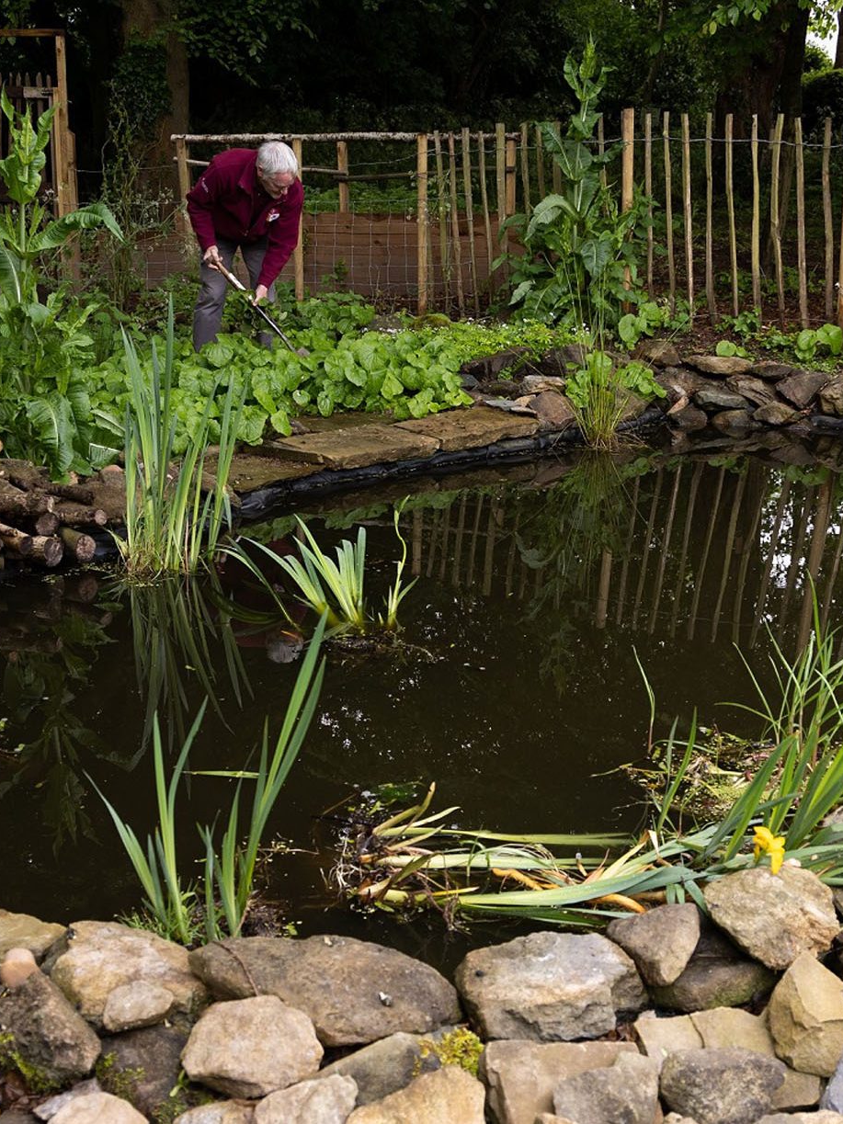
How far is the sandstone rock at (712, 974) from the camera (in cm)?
250.2
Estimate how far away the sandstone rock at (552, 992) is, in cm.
246.3
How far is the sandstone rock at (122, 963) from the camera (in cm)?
245.7
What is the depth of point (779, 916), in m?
2.498
